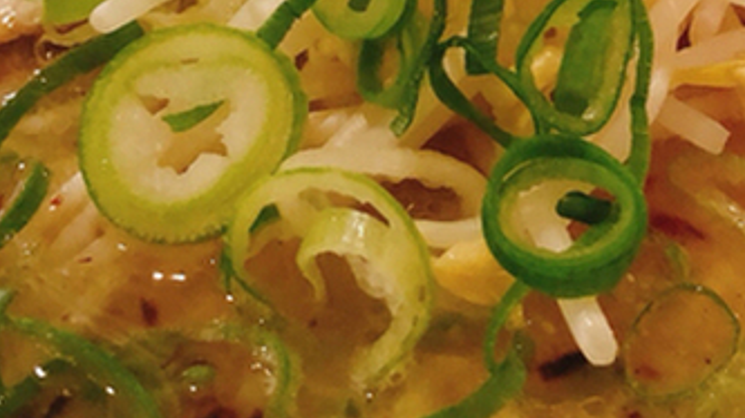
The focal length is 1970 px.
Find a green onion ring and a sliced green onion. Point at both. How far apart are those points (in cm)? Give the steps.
Green onion ring: at (591, 244), depth ~ 16.3 cm
Sliced green onion: at (189, 155), depth ~ 17.4 cm
Difference in the image plane ~ 3.5 cm
Depth difference = 17.4 - 16.3 = 1.1 cm
Straight-line distance = sqrt(difference in the image plane**2 + depth difference**2) = sqrt(3.5**2 + 1.1**2) = 3.7 cm
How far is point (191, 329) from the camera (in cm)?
17.0
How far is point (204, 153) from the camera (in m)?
0.173
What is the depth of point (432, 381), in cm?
16.8
